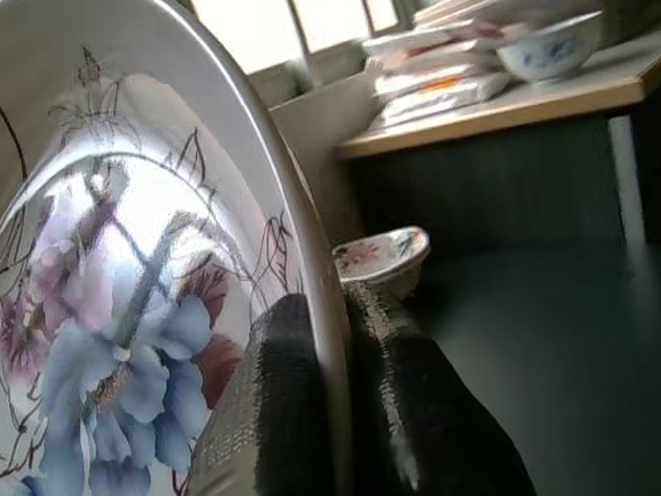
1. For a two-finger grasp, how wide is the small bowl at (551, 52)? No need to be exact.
approximately 6 cm
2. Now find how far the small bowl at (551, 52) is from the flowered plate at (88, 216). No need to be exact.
approximately 63 cm
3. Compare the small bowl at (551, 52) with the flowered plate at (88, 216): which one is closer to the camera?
the flowered plate
